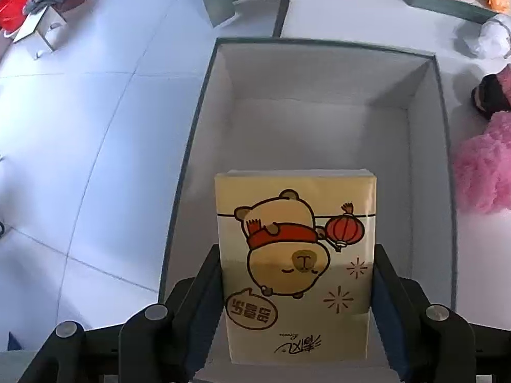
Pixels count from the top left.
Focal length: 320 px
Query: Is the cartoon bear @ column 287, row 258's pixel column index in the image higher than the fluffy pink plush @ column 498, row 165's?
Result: no
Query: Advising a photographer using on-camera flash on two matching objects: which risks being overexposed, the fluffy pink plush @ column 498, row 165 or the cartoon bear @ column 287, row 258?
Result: the cartoon bear
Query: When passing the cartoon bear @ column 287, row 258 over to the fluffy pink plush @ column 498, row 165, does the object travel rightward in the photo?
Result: yes
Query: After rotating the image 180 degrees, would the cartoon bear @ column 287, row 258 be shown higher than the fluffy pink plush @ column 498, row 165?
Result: yes
